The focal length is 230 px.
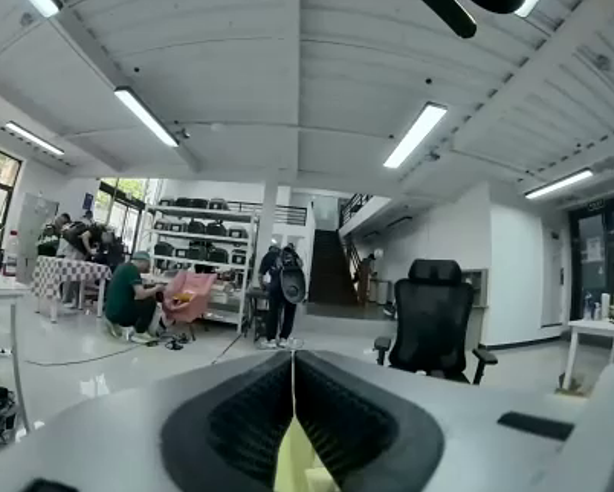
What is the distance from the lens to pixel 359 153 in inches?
130.73

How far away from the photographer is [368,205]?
490.6 cm

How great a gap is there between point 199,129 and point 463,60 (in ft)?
10.509

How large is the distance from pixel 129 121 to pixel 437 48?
3756mm

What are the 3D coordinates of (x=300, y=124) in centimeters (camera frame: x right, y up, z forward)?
(-7.3, 155.1, 273.4)

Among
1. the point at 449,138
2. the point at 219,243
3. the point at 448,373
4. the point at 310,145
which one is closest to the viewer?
the point at 448,373

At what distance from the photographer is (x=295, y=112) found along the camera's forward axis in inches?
89.04

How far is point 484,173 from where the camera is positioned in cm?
319.3

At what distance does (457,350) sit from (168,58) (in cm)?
338.0

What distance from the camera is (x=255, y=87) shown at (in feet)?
6.929

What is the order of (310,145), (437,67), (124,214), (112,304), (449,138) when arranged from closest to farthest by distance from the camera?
(437,67)
(112,304)
(449,138)
(310,145)
(124,214)

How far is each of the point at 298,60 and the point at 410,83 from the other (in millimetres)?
1104

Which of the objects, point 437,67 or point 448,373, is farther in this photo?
point 437,67

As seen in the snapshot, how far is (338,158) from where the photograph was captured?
3521mm

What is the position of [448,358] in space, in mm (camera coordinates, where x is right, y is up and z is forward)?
(895, -707, 1270)

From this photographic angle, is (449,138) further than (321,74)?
Yes

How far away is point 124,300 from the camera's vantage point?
80.91 inches

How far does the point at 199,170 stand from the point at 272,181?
56.96 inches

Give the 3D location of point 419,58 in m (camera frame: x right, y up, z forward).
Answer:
(0.995, 1.598, 1.562)

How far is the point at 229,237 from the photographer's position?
3.500m

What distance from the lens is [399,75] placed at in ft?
5.895

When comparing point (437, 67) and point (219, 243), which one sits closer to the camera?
point (437, 67)

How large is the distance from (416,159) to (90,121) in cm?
496.5
